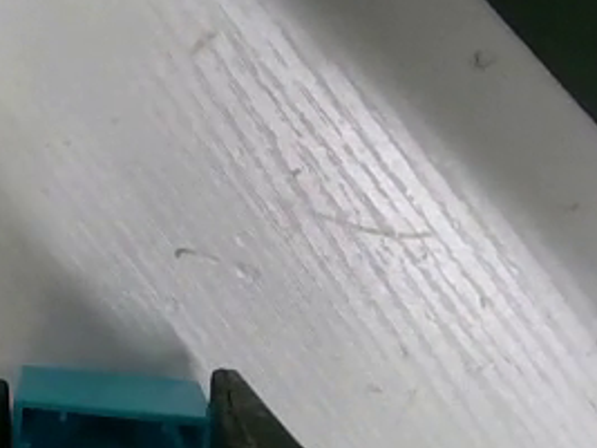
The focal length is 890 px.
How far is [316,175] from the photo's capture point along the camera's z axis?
161 mm

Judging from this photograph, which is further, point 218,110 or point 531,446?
point 531,446

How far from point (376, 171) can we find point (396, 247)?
1.4 cm

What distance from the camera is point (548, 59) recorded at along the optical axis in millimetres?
164

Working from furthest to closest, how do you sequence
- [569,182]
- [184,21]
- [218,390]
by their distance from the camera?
[569,182] → [184,21] → [218,390]

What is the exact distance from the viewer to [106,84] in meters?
0.150

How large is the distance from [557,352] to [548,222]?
2.5cm

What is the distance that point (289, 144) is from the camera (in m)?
0.159

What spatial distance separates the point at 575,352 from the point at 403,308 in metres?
0.035

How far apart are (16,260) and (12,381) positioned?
0.022 meters

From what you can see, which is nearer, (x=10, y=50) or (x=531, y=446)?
(x=10, y=50)

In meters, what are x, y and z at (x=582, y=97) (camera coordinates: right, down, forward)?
(0.049, -0.022, 0.167)

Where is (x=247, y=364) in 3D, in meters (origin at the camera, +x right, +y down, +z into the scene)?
(-0.010, 0.026, 0.162)

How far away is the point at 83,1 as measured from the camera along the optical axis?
0.148 metres

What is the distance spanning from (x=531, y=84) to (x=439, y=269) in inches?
1.44

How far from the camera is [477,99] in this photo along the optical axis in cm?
16.6

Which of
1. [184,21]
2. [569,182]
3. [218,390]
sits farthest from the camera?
[569,182]

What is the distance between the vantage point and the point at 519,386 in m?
0.175

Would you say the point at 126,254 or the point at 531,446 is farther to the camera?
the point at 531,446

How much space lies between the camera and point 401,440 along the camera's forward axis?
0.171m

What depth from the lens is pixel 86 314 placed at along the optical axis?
15.4 centimetres

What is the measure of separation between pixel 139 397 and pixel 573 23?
0.294 ft

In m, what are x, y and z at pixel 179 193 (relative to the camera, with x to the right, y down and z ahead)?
(-0.021, -0.005, 0.155)
